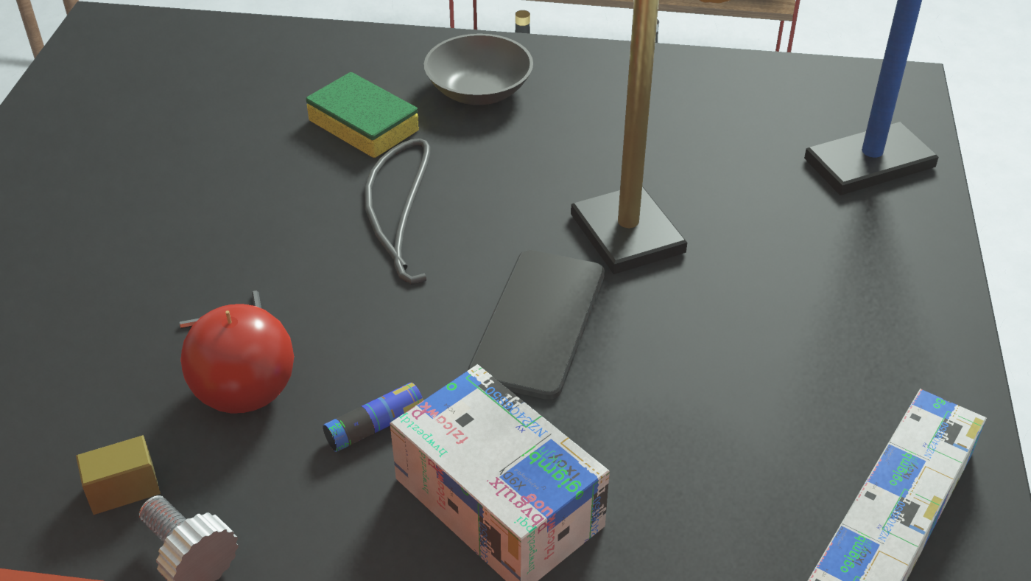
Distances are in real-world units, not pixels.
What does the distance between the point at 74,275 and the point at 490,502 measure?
43.5cm

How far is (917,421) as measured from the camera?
83.0cm

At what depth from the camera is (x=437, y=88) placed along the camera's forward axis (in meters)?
1.15

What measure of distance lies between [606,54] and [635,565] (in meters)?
0.59

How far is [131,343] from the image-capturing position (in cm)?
93.6

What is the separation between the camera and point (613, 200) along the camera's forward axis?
1.03 meters

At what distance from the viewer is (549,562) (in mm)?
783

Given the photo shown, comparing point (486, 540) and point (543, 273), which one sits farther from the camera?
point (543, 273)

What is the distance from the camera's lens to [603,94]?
1171 mm

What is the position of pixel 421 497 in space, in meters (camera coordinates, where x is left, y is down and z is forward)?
(0.062, 0.137, 0.824)

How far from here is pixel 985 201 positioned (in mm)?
2404

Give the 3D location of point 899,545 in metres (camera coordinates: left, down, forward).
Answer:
(-0.235, 0.156, 0.759)

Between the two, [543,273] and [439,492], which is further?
[543,273]

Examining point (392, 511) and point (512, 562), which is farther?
point (392, 511)

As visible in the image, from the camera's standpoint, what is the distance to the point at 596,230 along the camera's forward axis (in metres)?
1.01

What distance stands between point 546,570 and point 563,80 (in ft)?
1.81

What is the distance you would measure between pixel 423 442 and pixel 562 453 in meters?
0.09
